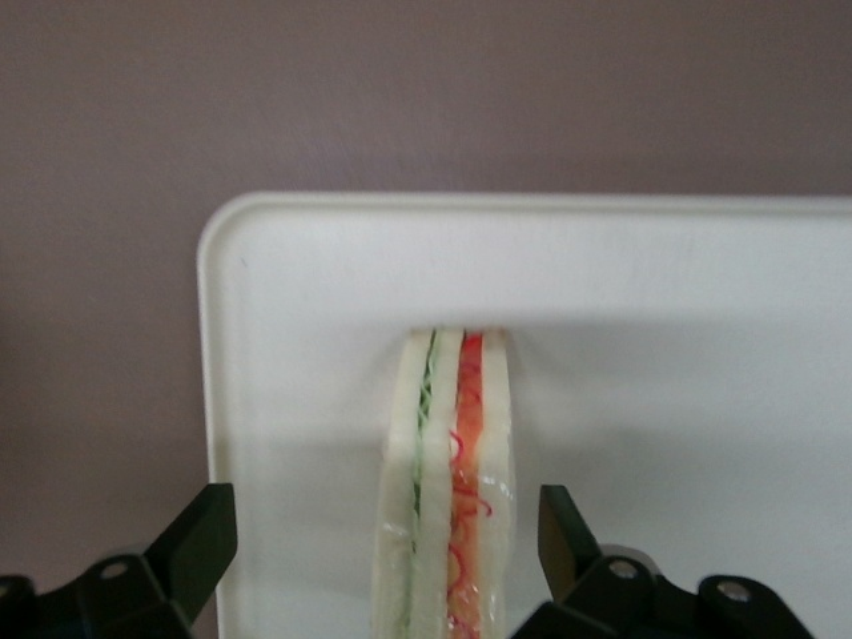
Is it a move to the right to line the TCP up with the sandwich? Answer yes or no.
yes
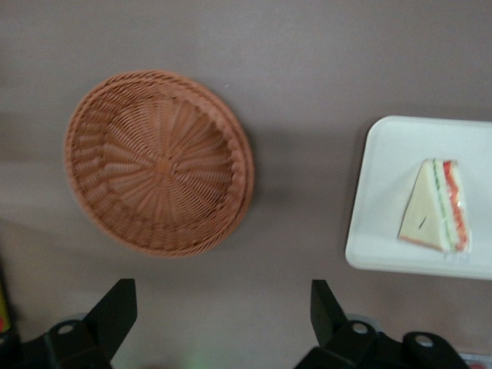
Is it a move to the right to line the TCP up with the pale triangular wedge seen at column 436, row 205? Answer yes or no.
yes
